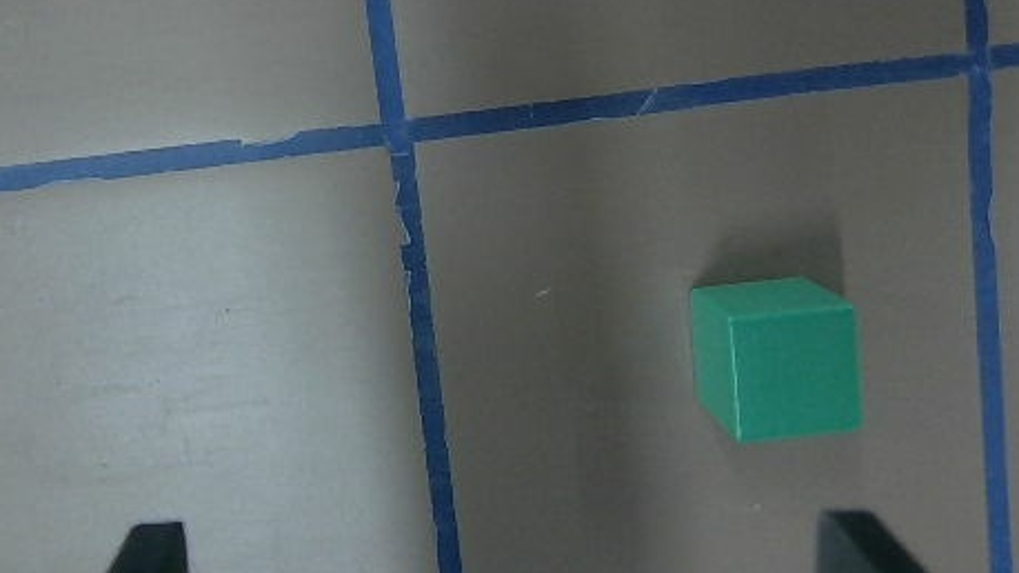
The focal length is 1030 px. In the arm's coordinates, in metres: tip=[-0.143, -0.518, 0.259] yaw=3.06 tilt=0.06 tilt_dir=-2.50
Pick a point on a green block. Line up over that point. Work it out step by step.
Green block: at (775, 343)
Going straight down, the gripper lands at: (418, 263)
Error right in the picture ≈ 0.132 m
Error up in the picture ≈ -0.025 m
Picture right, in the arm's axes = (cos(yaw), sin(yaw)) = (cos(3.06), sin(3.06)) = (-0.997, 0.082)
Picture up, in the arm's axes = (-sin(yaw), cos(yaw)) = (-0.082, -0.997)
Move = error right × picture right + error up × picture up = 0.132 × (-0.997, 0.082) + (-0.025) × (-0.082, -0.997) = (-0.130, 0.036) m
Target = tip + move = (-0.143, -0.518) + (-0.130, 0.036) = (-0.273, -0.482) m
Length of the move = √((-0.130)² + 0.036²) = 0.135 m
Lined up before moving (within 0.02 m)? 0.135 ≥ 0.02, so no
